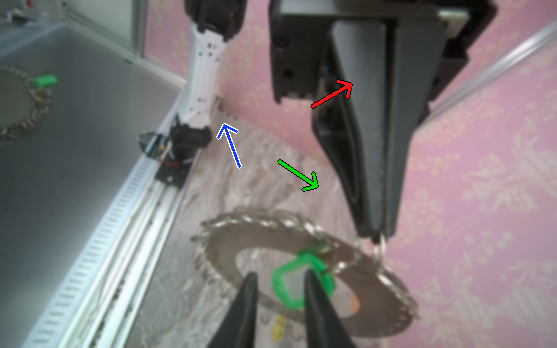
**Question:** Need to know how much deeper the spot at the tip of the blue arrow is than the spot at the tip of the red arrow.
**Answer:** around 65.2 cm

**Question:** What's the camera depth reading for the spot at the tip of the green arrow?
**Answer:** around 85.2 cm

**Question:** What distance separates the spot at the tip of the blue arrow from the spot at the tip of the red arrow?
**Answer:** around 70.5 cm

